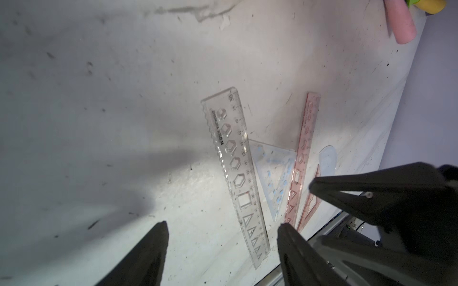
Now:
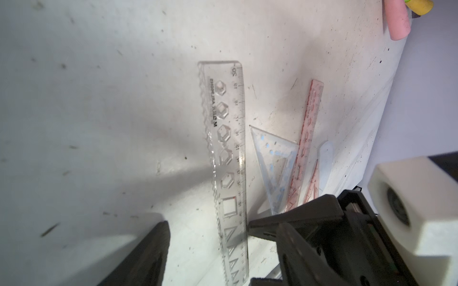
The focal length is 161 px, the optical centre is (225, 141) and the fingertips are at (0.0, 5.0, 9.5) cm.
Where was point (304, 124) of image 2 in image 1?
[301, 133]
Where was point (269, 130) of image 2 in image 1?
[266, 141]
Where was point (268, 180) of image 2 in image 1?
[267, 185]
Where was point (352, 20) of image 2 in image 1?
[350, 32]
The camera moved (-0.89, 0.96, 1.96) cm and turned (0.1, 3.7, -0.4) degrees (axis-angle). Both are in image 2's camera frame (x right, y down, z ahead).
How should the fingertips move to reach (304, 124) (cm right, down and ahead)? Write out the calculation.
Same point in image 1: (301, 133)
Lens distortion: small
With the camera's turn undone = (301, 133) rotated by (-0.1, -3.7, 0.4) degrees = (289, 134)
Disparity in x = 289 − 304 = -15 px
Pixels from centre = 289 − 225 = 64 px
Depth = (focal length × move right − pixels from centre × move ahead) ÷ disparity = (161 × (-0.89) − 64 × 1.96) ÷ (-15) = (-143.29 − 125.44) ÷ (-15) = -268.73 ÷ (-15) = 17.9 cm
Right of the camera ≈ 8.8 cm
Down from the camera ≈ -1.7 cm
Offset = (right, down, depth) − fingertips = (8.8, -1.7, 17.9) − (0.0, 5.0, 9.5) = (8.8, -6.7, 8.4) cm
If I closed now, would that point be between the fingertips? no
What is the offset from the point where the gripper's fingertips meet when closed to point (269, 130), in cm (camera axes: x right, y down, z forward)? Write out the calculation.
Same point in image 1: (266, 141)
Lens distortion: small
With the camera's turn undone = (266, 141) rotated by (-0.1, -3.7, 0.4) degrees = (255, 142)
Disparity in x = 255 − 269 = -14 px
Pixels from centre = 255 − 225 = 30 px
Depth = (focal length × move right − pixels from centre × move ahead) ÷ disparity = (161 × (-0.89) − 30 × 1.96) ÷ (-14) = (-143.29 − 58.8) ÷ (-14) = -202.09 ÷ (-14) = 14.4 cm
Right of the camera = (x − centre x) × depth ÷ focal length = (269 − 225) × 14.4 ÷ 161 = 3.9 cm
Down from the camera = (y − centre y) × depth ÷ focal length = (130 − 141) × 14.4 ÷ 161 = -1.0 cm
Offset = (right, down, depth) − fingertips = (3.9, -1.0, 14.4) − (0.0, 5.0, 9.5) = (3.9, -6.0, 4.9) cm
If I closed now, would that point be between the fingertips? no
